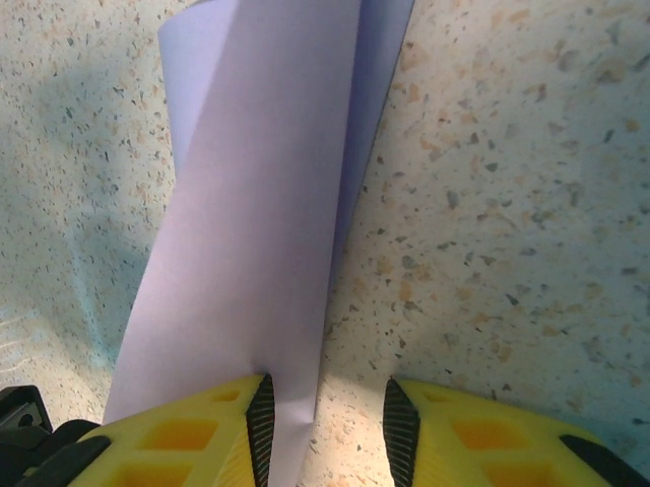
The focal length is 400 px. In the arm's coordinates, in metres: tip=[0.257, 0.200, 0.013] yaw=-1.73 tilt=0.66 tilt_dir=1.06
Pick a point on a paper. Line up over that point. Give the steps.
Paper: at (271, 151)
Spot straight below the gripper: (350, 380)
Error right in the picture ≈ -0.011 m
Error up in the picture ≈ 0.056 m
Picture right, in the arm's axes = (cos(yaw), sin(yaw)) = (cos(-1.73), sin(-1.73)) = (-0.159, -0.987)
Picture up, in the arm's axes = (-sin(yaw), cos(yaw)) = (0.987, -0.159)
Move = error right · picture right + error up · picture up = -0.011 · (-0.159, -0.987) + 0.056 · (0.987, -0.159) = (0.057, 0.002) m
Goal = tip + move = (0.257, 0.200) + (0.057, 0.002) = (0.314, 0.202) m
Distance to move = √(0.057² + 0.002²) = 0.057 m
Lined up already (within 0.02 m)? 0.057 ≥ 0.02, so no
